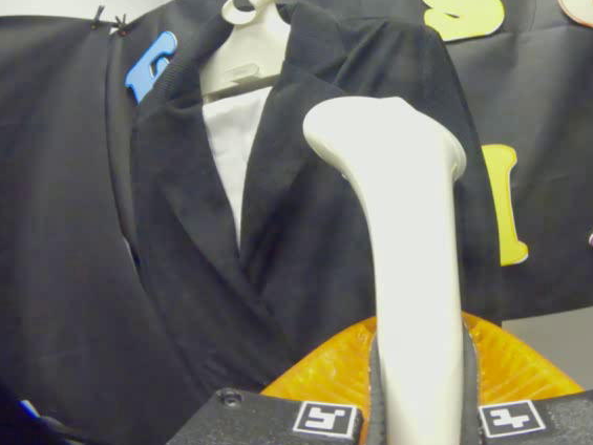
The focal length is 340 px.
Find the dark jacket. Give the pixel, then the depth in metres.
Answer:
[207, 215], 0.333 metres

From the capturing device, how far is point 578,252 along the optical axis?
62.5 centimetres

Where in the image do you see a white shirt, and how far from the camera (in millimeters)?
(232, 152), 340 millimeters

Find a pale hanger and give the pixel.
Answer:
[248,48]

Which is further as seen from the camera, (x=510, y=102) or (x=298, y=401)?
(x=510, y=102)

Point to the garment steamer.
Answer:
(402, 249)

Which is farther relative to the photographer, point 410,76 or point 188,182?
point 188,182

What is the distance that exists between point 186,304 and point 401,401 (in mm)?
321

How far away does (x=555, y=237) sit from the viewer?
0.633 metres

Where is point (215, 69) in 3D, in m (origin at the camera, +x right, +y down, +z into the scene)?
(-0.112, -0.194, 0.356)

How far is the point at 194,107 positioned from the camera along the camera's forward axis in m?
0.348

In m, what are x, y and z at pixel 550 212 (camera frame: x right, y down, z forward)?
(0.575, -0.011, 0.619)

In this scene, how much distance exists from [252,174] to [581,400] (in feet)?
0.955

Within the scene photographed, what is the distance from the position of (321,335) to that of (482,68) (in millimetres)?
701

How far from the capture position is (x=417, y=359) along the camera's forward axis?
0.310 feet

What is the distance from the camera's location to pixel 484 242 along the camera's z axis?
0.897ft

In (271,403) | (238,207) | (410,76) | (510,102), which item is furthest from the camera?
(510,102)

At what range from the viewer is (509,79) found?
22.91 inches

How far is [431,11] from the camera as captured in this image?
598mm

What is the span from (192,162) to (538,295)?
84.2 cm

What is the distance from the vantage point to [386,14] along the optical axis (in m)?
0.645
